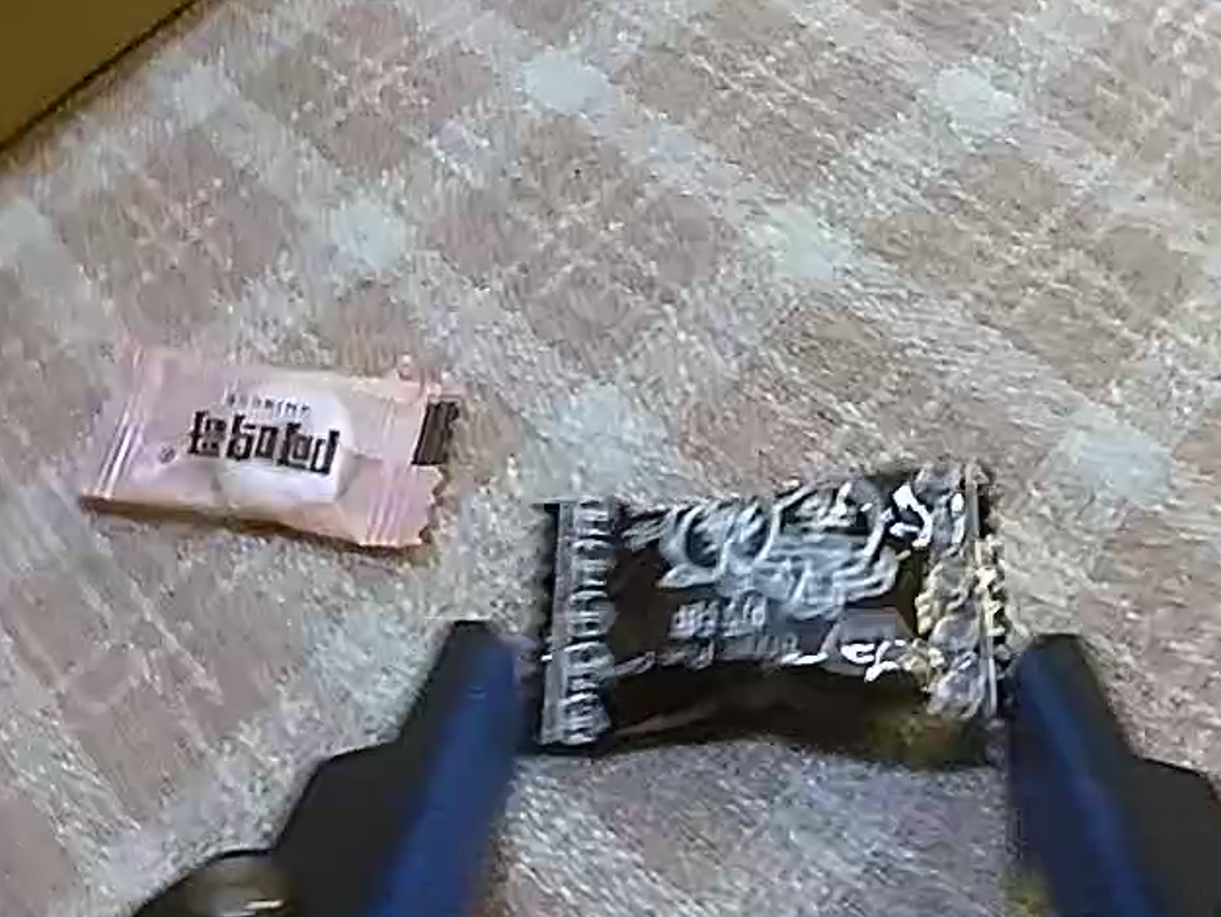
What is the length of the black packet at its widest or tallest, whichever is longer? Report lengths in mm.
49
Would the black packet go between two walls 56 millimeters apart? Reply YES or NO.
YES
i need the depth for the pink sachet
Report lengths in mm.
135
